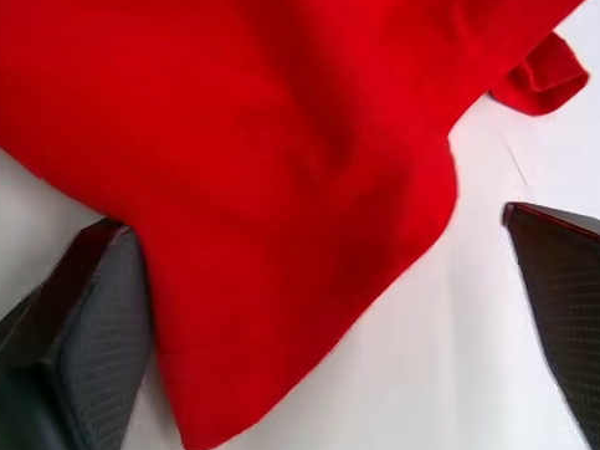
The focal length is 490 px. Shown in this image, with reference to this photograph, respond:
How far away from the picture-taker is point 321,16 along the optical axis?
4.03 inches

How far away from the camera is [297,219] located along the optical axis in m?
0.102

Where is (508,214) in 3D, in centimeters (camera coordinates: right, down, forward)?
(4.1, -0.2, 9.8)

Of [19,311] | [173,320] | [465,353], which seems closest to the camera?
[19,311]

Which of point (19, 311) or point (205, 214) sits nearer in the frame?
point (19, 311)

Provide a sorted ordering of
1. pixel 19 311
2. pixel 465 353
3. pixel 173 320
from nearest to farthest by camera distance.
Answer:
1. pixel 19 311
2. pixel 173 320
3. pixel 465 353

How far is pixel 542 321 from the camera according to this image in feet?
0.294

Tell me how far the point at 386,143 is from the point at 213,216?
41 millimetres

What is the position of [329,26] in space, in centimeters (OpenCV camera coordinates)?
(0.6, -4.2, 10.3)

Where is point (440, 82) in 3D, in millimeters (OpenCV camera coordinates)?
(38, -38, 131)

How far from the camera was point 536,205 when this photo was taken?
9.5 cm

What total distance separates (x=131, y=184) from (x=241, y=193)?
0.021 metres

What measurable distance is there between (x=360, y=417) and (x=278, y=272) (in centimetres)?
3.9

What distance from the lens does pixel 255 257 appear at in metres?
0.094

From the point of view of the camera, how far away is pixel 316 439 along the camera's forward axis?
0.336 ft

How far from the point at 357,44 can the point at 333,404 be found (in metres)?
0.078

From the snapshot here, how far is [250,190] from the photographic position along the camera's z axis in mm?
96

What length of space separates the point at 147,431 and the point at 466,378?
0.082m

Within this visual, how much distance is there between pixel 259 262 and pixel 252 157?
0.072 ft

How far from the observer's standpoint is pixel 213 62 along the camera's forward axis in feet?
0.328

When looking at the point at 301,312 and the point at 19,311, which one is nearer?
the point at 19,311

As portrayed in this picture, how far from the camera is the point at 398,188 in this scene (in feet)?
0.346
